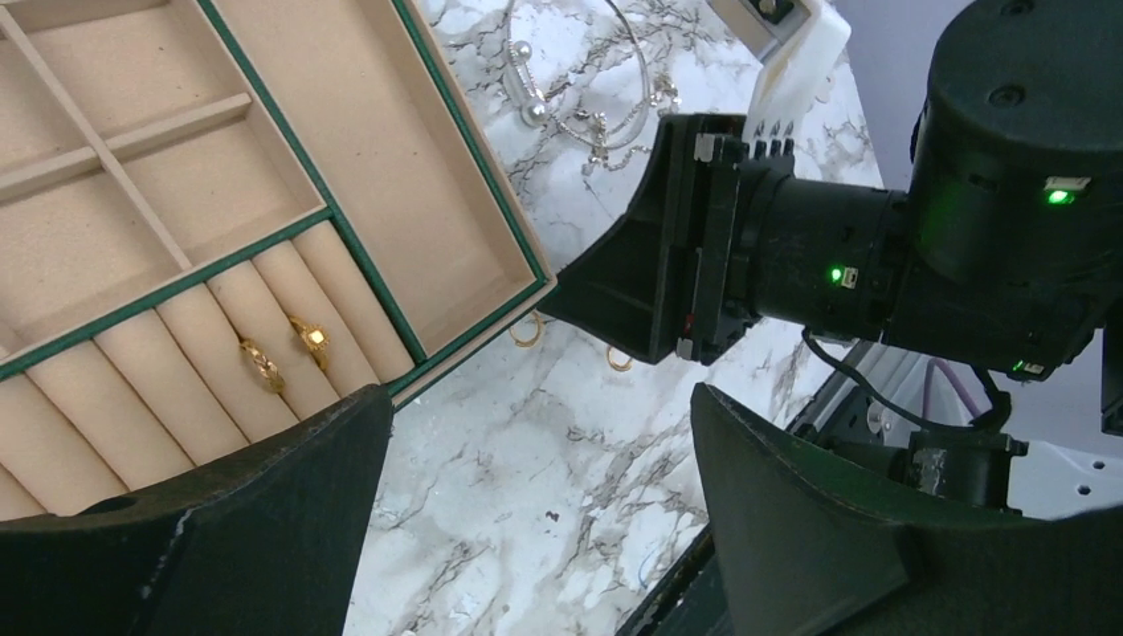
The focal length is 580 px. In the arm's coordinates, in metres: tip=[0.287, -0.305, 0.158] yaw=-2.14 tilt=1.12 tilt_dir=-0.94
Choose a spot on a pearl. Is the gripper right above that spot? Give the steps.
Pearl: pixel (535, 113)
Going straight down, the gripper lands at: (413, 396)
Gap right in the picture ≈ 0.083 m
Gap up in the picture ≈ 0.155 m
Picture right, in the arm's axes = (cos(yaw), sin(yaw)) = (cos(-2.14), sin(-2.14)) = (-0.539, -0.842)
Picture up, in the arm's axes = (-sin(yaw), cos(yaw)) = (0.842, -0.539)
Move = gap right · picture right + gap up · picture up = 0.083 · (-0.539, -0.842) + 0.155 · (0.842, -0.539) = (0.086, -0.153) m
Goal = tip + move = (0.287, -0.305) + (0.086, -0.153) = (0.373, -0.458) m
Distance to move = √(0.086² + (-0.153)²) = 0.176 m
Lined up (within 0.02 m)? 0.176 ≥ 0.02, so no
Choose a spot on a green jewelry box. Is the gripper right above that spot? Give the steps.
Green jewelry box: pixel (254, 182)
Going straight down, the gripper lands at: (413, 396)
Gap right in the picture ≈ -0.056 m
Gap up in the picture ≈ 0.075 m
Picture right, in the arm's axes = (cos(yaw), sin(yaw)) = (cos(-2.14), sin(-2.14)) = (-0.539, -0.842)
Picture up, in the arm's axes = (-sin(yaw), cos(yaw)) = (0.842, -0.539)
Move = gap right · picture right + gap up · picture up = -0.056 · (-0.539, -0.842) + 0.075 · (0.842, -0.539) = (0.093, 0.007) m
Goal = tip + move = (0.287, -0.305) + (0.093, 0.007) = (0.380, -0.298) m
Distance to move = √(0.093² + 0.007²) = 0.093 m
Lined up (within 0.02 m)? 0.093 ≥ 0.02, so no
